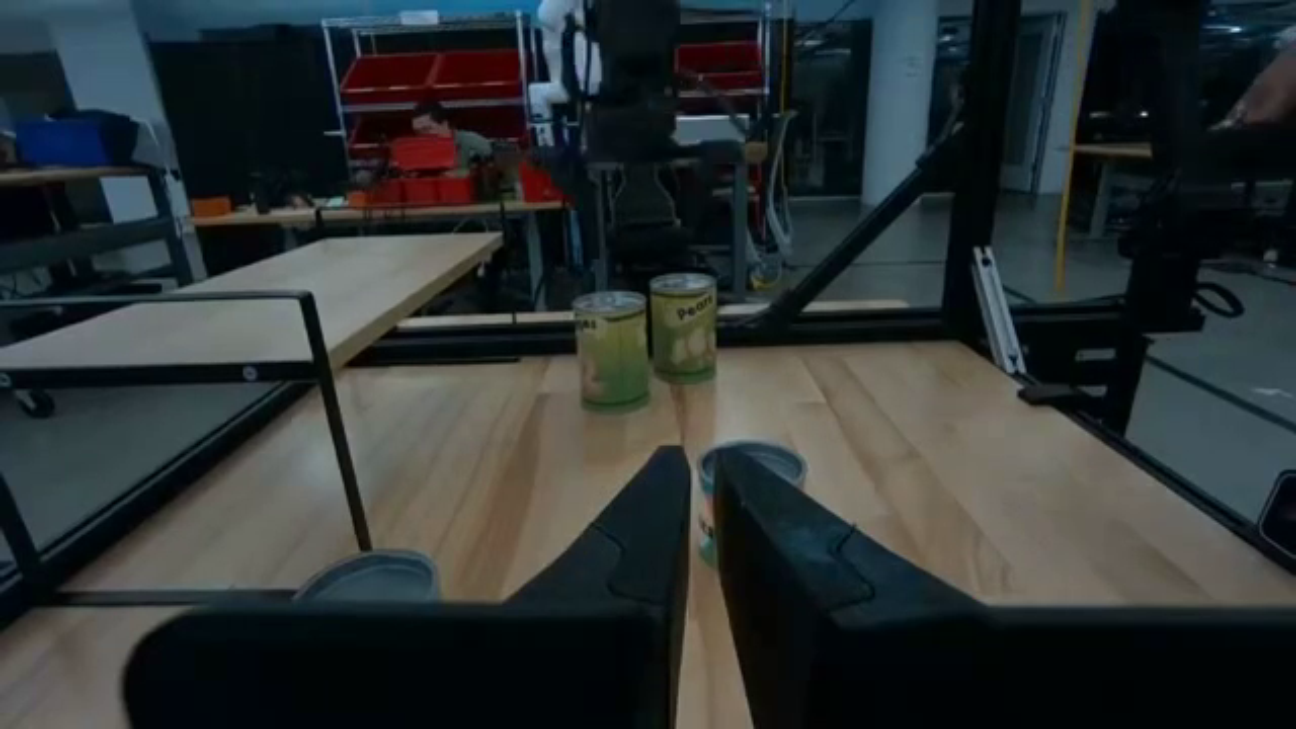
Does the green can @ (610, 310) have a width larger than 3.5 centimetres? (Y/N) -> Y.
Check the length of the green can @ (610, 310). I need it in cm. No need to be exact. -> 11
